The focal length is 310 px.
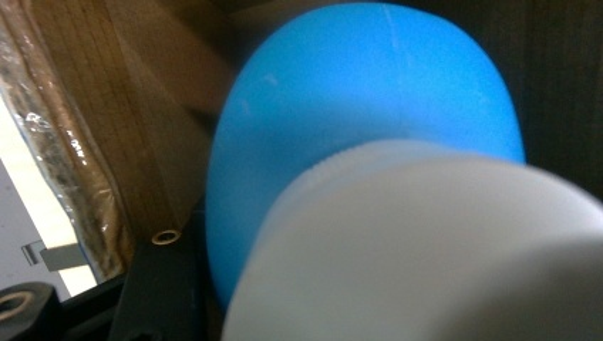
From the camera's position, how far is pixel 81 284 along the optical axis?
0.895 feet

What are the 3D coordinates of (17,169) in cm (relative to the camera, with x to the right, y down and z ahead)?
(-22.5, -0.1, 24.2)

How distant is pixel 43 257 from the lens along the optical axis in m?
0.266

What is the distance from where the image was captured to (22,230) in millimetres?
262

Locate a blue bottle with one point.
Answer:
(361, 107)

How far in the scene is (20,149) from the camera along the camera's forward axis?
0.777 feet

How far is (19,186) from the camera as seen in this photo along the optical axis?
24.7 centimetres

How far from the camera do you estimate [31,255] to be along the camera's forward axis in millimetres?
269

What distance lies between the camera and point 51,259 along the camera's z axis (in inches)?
10.49

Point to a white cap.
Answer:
(425, 249)

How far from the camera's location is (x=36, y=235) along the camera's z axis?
0.264 meters
